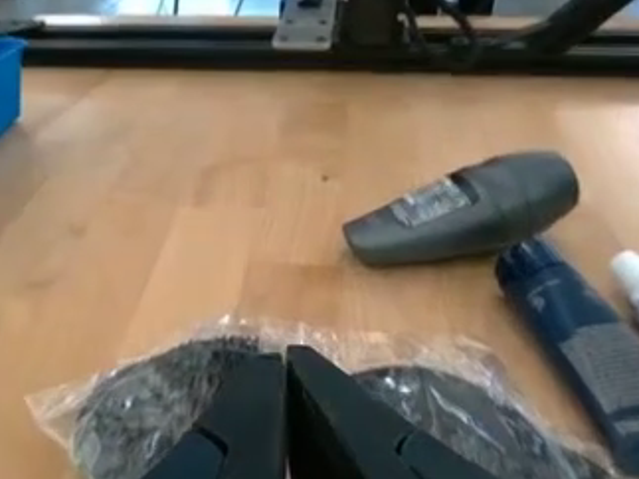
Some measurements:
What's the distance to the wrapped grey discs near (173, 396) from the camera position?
around 23.4 centimeters
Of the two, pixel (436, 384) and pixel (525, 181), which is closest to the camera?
pixel (436, 384)
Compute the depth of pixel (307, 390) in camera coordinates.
around 8.8 centimeters
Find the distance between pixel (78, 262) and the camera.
around 31.6 centimeters
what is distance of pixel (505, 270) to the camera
around 30.1 centimeters
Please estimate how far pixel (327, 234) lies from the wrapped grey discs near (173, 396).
around 13.9 centimeters
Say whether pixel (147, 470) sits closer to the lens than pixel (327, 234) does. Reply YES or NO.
YES
